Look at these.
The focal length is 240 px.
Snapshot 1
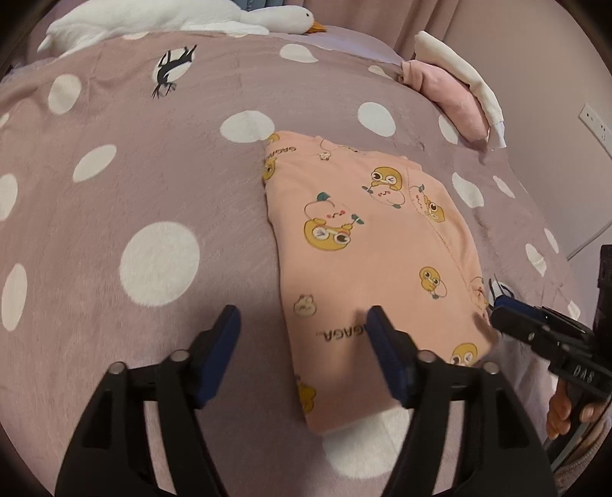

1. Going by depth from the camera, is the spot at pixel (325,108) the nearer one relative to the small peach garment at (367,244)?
no
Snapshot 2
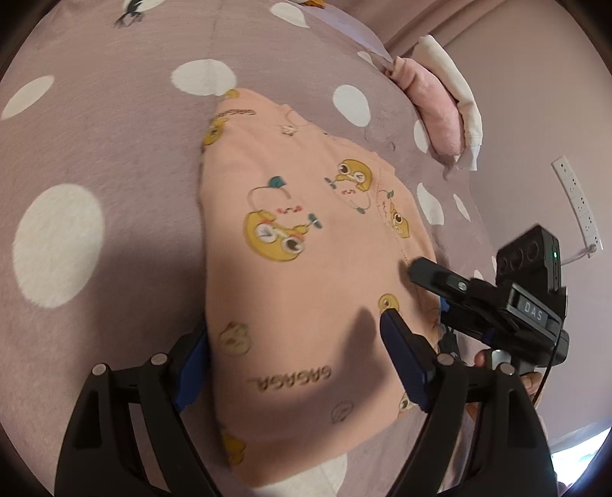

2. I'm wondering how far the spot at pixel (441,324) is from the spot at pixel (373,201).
0.144 meters
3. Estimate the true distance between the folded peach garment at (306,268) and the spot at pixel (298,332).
0.033 meters
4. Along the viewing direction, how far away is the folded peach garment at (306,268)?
0.120 meters
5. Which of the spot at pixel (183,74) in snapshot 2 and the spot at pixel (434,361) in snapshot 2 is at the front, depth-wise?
the spot at pixel (434,361) in snapshot 2
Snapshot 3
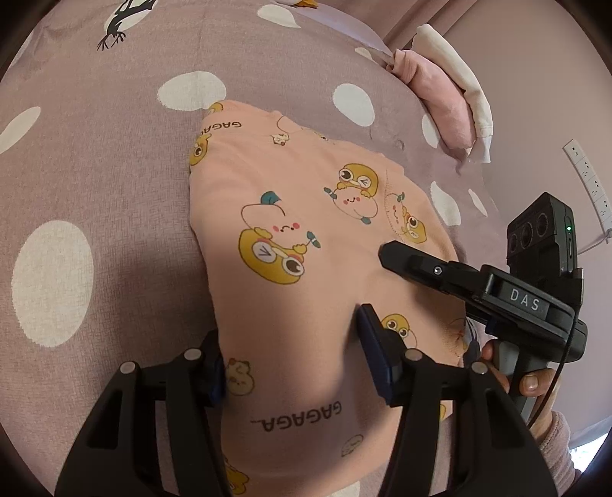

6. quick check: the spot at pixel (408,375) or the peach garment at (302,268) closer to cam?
the spot at pixel (408,375)
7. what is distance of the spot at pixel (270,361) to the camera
0.083 meters
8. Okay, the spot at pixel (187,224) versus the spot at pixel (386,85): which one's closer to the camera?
the spot at pixel (187,224)
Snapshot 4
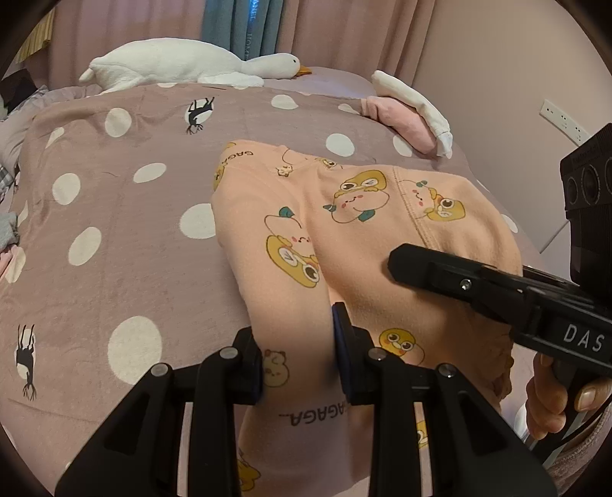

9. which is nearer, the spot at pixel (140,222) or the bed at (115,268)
the bed at (115,268)
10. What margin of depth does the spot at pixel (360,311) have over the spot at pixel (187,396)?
0.058 meters
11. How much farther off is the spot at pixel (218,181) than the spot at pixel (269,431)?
0.064 meters
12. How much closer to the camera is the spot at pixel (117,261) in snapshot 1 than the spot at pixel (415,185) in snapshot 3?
0.051 meters
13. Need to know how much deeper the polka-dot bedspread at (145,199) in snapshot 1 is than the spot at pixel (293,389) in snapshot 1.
0.051 meters
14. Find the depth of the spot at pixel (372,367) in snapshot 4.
0.072 meters
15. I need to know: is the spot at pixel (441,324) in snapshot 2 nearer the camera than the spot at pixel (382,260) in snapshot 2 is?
no
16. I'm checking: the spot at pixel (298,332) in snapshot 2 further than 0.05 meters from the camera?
yes
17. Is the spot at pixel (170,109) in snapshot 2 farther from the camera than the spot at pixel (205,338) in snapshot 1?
yes
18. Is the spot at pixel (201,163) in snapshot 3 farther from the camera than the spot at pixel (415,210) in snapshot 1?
no
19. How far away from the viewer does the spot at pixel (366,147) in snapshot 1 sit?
0.281 meters
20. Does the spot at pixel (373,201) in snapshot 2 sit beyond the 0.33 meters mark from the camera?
no
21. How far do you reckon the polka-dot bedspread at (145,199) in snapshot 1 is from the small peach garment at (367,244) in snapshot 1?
0.194 meters
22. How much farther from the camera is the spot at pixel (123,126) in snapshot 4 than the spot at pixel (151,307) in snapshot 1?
0.204 meters
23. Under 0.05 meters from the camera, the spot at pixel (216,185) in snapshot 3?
no
